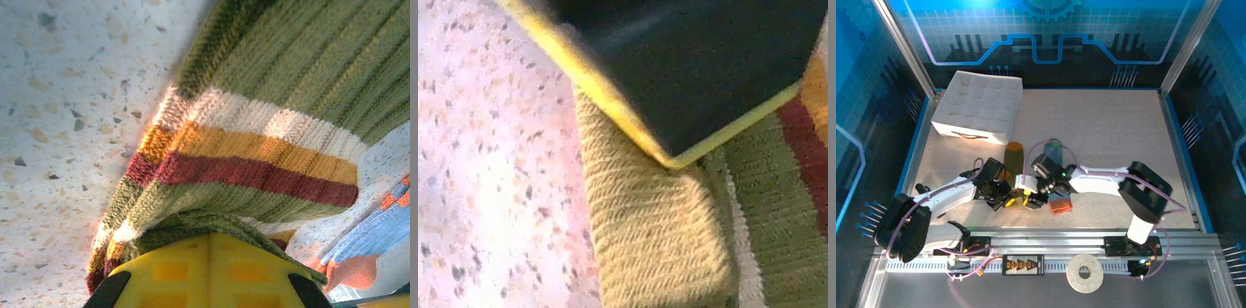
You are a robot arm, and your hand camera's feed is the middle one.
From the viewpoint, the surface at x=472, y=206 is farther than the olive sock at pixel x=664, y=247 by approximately 40 mm.
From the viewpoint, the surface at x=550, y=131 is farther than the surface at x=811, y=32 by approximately 59 mm.
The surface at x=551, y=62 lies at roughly 171 mm from the camera.
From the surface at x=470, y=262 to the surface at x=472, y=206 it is 17 mm.
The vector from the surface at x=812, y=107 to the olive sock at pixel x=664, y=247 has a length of 64 mm.
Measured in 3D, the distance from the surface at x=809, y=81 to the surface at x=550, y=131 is 79 mm.
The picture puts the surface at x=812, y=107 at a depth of 151 mm.
